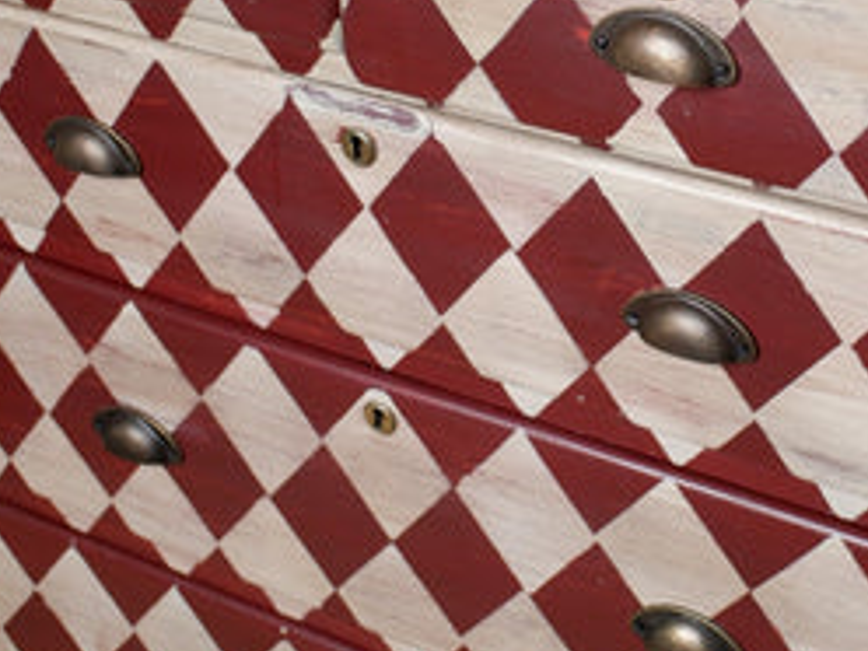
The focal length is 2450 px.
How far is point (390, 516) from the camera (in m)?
1.606
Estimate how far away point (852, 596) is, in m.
1.436
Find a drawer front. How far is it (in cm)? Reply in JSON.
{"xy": [778, 19], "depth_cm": 129.5}
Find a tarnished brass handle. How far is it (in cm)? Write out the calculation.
Position in the image: (663, 47)
Edges: (596, 29), (736, 71)
Span in the image = √((736 − 596)² + (71 − 29)²) = 146 px
Real span ≈ 7.9 cm
Depth = focal length × real span ÷ span in the image = 2450 × 7.9 ÷ 146 = 132.6 cm
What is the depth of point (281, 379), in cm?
160.6
